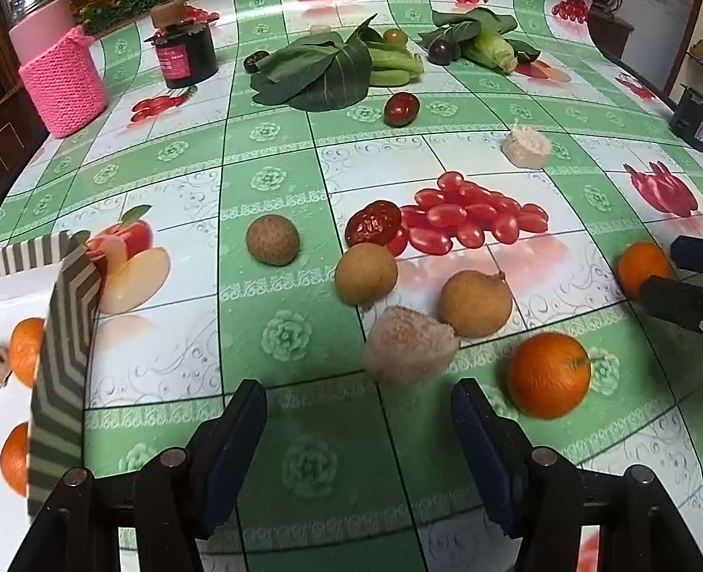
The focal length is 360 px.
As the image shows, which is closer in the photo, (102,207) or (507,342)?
(507,342)

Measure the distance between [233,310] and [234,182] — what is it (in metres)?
0.084

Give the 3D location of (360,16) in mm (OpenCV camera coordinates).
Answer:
(9, -336, 359)

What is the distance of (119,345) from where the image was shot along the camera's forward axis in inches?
5.41

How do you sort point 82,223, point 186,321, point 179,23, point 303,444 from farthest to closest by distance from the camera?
point 179,23, point 82,223, point 186,321, point 303,444

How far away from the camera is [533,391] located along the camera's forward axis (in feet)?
0.338

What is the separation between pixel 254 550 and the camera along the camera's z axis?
3.68 inches

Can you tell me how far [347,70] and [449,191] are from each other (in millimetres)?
128

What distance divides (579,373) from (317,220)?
13.2cm

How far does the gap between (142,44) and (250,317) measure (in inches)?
17.57

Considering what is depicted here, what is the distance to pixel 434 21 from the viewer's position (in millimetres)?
300

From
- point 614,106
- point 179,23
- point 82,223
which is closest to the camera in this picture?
point 82,223

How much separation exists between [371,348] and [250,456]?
0.053 meters

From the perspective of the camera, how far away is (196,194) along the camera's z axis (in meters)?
0.190

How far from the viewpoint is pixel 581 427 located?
0.368 ft

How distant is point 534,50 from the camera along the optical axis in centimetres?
28.8

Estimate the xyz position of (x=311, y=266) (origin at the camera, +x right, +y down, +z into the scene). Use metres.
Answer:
(-0.018, -0.009, 0.158)

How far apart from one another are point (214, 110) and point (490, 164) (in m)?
0.207

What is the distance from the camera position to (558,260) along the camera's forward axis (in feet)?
0.514

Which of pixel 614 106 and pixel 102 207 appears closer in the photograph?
pixel 102 207

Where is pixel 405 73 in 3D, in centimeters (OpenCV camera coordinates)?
(4.1, -16.5, 24.4)

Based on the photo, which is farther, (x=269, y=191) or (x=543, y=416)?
(x=269, y=191)

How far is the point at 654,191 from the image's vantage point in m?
0.193
